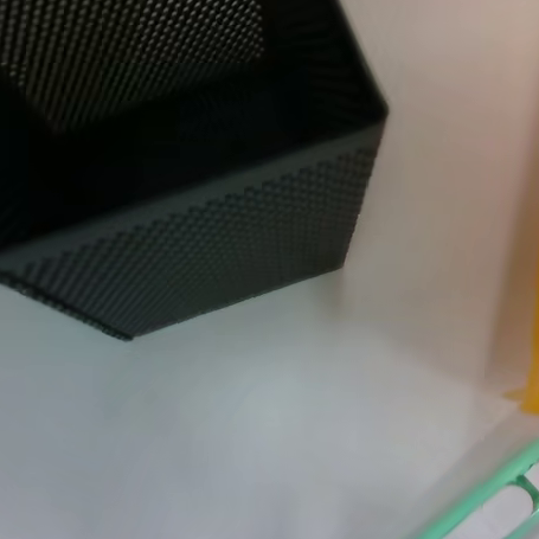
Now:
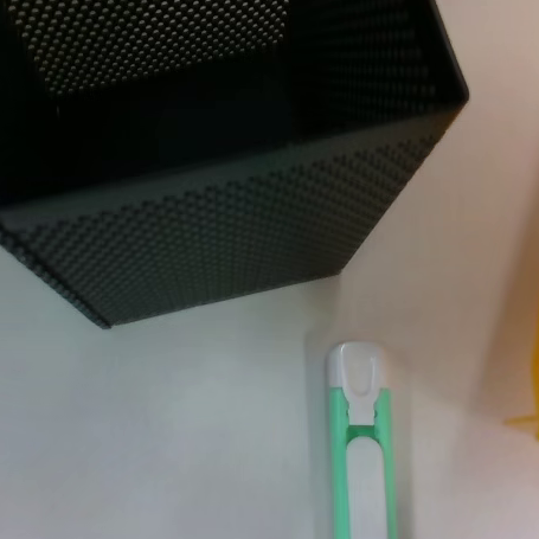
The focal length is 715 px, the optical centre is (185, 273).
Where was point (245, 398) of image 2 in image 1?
[263, 394]
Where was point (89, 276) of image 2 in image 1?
[93, 298]
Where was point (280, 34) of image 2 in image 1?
[261, 48]
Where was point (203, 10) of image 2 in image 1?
[183, 37]
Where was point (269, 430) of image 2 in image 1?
[288, 422]
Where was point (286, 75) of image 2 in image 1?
[273, 85]
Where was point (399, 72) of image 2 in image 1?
[342, 88]
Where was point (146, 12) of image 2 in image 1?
[130, 47]
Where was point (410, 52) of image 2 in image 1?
[345, 71]
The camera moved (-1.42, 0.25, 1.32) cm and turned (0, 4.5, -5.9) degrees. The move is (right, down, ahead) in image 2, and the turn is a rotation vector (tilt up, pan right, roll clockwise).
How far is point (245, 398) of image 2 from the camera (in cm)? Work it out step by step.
Match in image 1: (263, 394)
Lens distortion: small
With the camera's turn undone = (263, 394) rotated by (0, -4.5, 5.9) degrees = (194, 398)
Disparity in x = 194 − 245 = -51 px
Pixels from centre = 194 − 185 = 9 px
Depth = (focal length × move right − pixels from centre × move ahead) ÷ disparity = (715 × (-1.42) − 9 × 1.32) ÷ (-51) = (-1015.3 − 11.88) ÷ (-51) = -1027.18 ÷ (-51) = 20.1 cm
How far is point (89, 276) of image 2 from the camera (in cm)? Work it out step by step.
Match in image 1: (93, 298)
Lens distortion: small
With the camera's turn undone = (93, 298) rotated by (0, -4.5, 5.9) degrees = (33, 286)
Disparity in x = 33 − 89 = -56 px
Pixels from centre = 33 − 185 = -152 px
Depth = (focal length × move right − pixels from centre × move ahead) ÷ disparity = (715 × (-1.42) − (-152) × 1.32) ÷ (-56) = (-1015.3 − (-200.64)) ÷ (-56) = -814.66 ÷ (-56) = 14.5 cm
